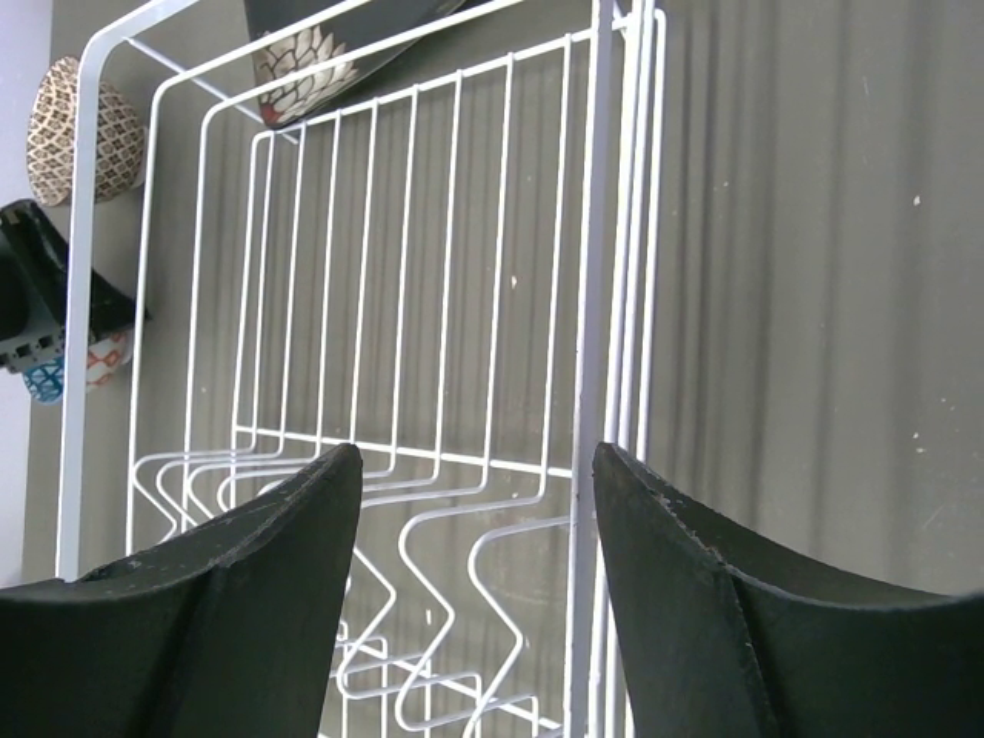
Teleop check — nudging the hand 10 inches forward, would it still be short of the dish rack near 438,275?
no
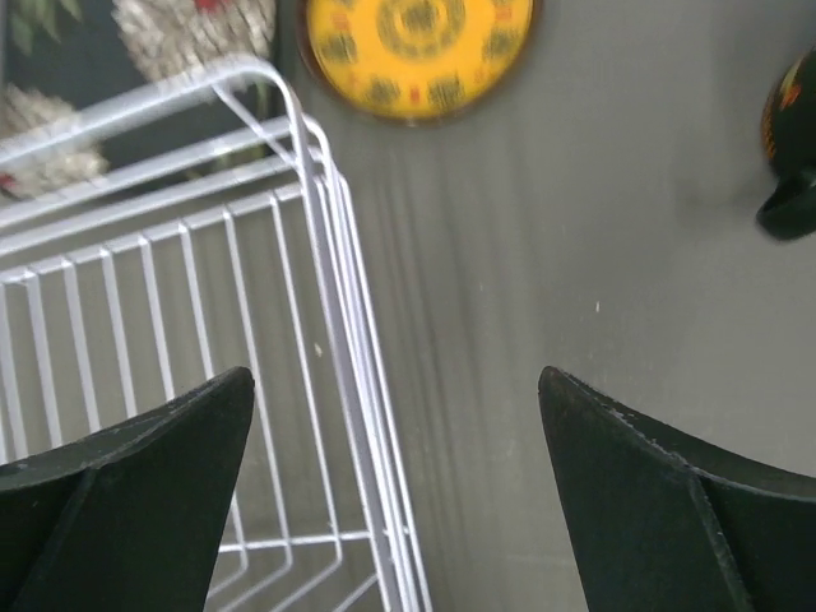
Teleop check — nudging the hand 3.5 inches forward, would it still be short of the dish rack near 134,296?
yes
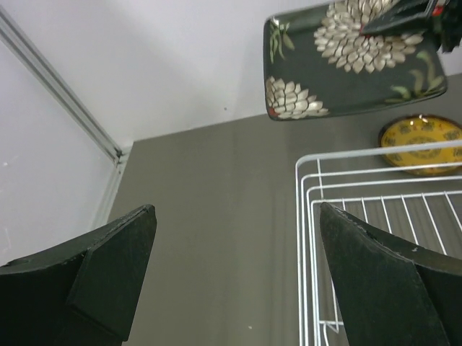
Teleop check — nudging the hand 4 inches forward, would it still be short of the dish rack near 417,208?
yes
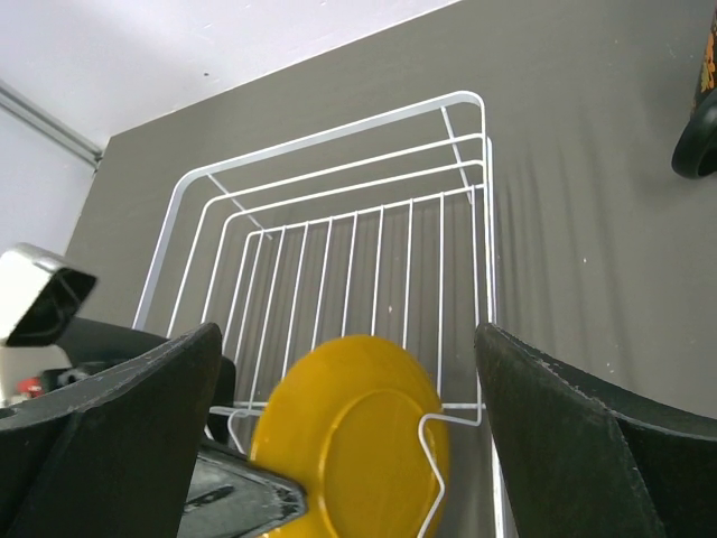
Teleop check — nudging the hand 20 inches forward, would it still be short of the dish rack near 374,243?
no
